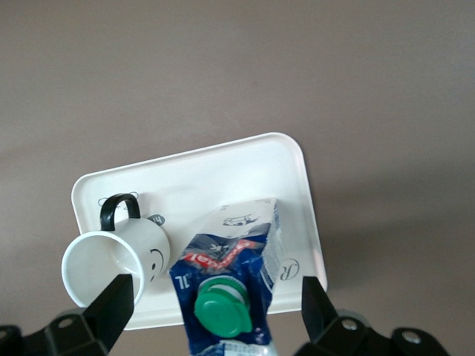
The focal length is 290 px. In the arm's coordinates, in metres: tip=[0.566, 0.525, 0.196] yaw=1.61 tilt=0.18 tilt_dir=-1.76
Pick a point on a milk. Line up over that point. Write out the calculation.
Milk: at (234, 285)
Going straight down, the gripper lands at: (221, 281)
Error right in the image ~ 0.007 m
Error up in the image ~ -0.002 m
Image right, in the arm's axes = (cos(yaw), sin(yaw)) = (cos(1.61), sin(1.61)) = (-0.039, 0.999)
Image up, in the arm's axes = (-sin(yaw), cos(yaw)) = (-0.999, -0.039)
Move = error right * image right + error up * image up = 0.007 * (-0.039, 0.999) + (-0.002) * (-0.999, -0.039) = (0.002, 0.007) m
Goal = tip + move = (0.566, 0.525) + (0.002, 0.007) = (0.568, 0.532) m
Distance to move = sqrt(0.002**2 + 0.007**2) = 0.007 m
Lined up before moving (within 0.02 m)? 0.007 < 0.02, so yes
